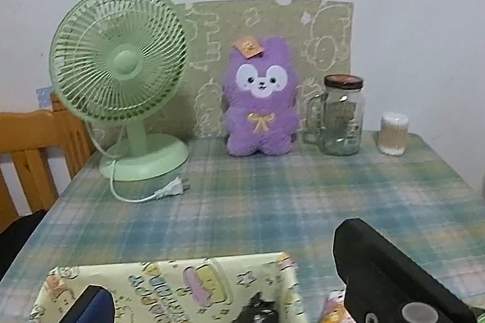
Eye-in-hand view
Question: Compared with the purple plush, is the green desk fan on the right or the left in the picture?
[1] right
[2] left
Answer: 2

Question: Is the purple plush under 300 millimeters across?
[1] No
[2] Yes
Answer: 2

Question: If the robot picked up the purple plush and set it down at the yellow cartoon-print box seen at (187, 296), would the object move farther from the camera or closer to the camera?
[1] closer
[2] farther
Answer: 1

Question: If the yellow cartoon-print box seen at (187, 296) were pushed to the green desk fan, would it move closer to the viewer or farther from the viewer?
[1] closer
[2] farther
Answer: 2

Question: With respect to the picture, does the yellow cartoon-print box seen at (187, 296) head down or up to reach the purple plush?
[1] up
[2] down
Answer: 1

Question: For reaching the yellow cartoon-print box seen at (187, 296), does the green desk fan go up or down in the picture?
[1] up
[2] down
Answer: 2

